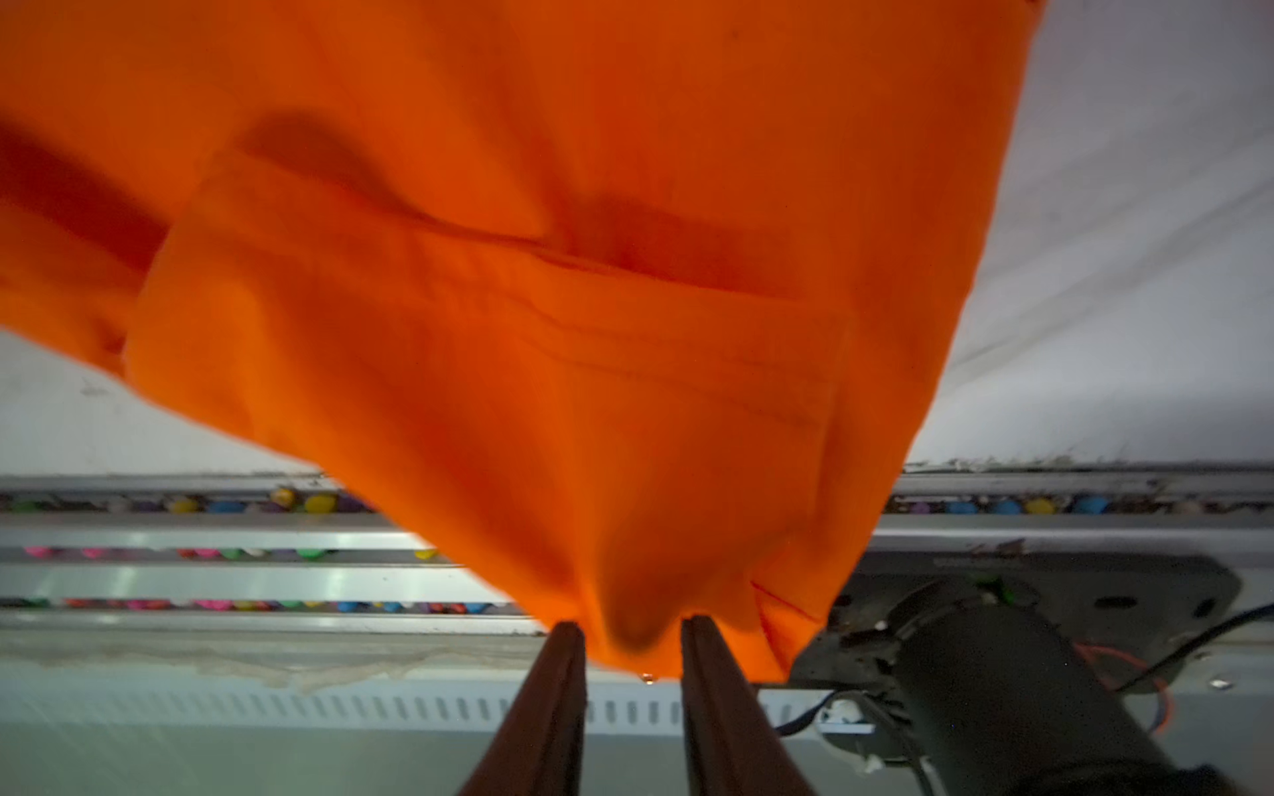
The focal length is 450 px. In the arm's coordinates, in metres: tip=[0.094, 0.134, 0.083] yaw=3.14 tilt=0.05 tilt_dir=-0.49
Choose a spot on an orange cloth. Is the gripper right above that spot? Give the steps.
Orange cloth: pixel (559, 261)
Where the gripper would land: (643, 446)
Gap right in the image ≈ -0.022 m
Gap up in the image ≈ 0.066 m
Image right, in the arm's axes = (cos(yaw), sin(yaw)) = (cos(3.14), sin(3.14)) = (-1.000, 0.002)
Image up, in the arm's axes = (-sin(yaw), cos(yaw)) = (-0.002, -1.000)
Move = gap right * image right + gap up * image up = -0.022 * (-1.000, 0.002) + 0.066 * (-0.002, -1.000) = (0.022, -0.066) m
Target = tip + move = (0.094, 0.134) + (0.022, -0.066) = (0.116, 0.068) m
Distance to move = sqrt(0.022^2 + (-0.066)^2) = 0.070 m
Lined up (within 0.02 m)? 0.070 >= 0.02, so no
